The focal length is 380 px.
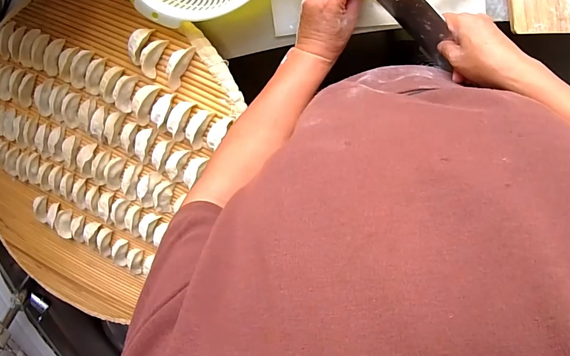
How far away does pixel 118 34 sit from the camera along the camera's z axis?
18.25 inches

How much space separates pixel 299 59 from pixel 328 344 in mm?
345

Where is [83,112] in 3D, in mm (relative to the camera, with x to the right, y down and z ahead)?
(-305, -100, 498)

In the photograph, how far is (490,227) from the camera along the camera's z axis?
0.157 m

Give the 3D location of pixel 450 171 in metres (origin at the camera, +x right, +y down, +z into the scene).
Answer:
(0.087, -0.004, 0.184)

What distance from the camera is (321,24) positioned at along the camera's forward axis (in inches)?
15.73

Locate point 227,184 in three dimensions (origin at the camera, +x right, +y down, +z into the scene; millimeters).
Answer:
(-53, 6, 344)

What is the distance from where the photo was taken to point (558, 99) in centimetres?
27.4

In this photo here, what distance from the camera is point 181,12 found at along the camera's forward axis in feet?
1.399

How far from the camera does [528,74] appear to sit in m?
0.292

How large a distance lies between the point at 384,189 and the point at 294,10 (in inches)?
14.04

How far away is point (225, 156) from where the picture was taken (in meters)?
0.366

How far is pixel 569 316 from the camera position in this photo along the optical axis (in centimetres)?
11.4

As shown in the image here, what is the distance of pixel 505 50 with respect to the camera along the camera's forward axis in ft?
1.002
